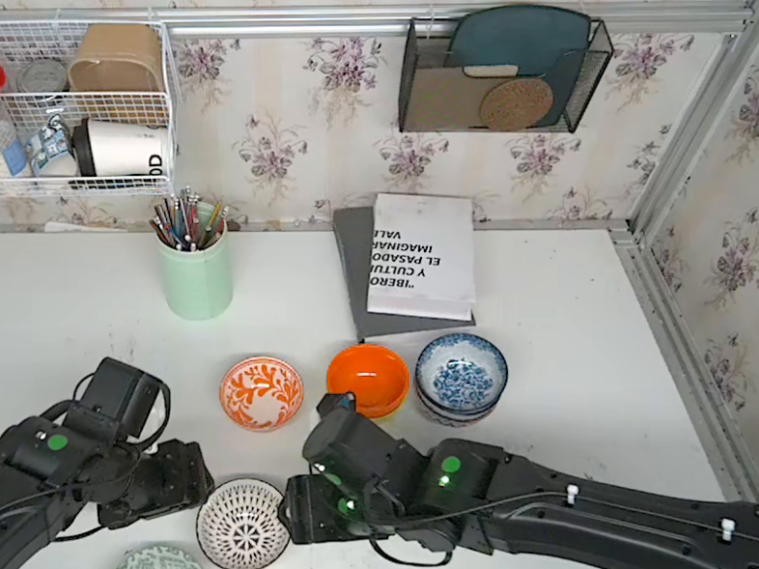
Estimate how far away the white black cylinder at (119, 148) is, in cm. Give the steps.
Opposite edges: (71, 148), (167, 148)
Actual size ≈ 12.4 cm
Size in the image = 167 - 71 = 96 px
Focal length ≈ 710 px
Distance = focal length · actual size / size in the image = 710 · 12.4 / 96 = 91.7 cm
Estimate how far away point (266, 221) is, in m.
1.267
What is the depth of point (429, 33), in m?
0.967
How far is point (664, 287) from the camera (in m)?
1.209
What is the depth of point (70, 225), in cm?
125.0
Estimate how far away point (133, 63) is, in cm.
90.0
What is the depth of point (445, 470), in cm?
57.0
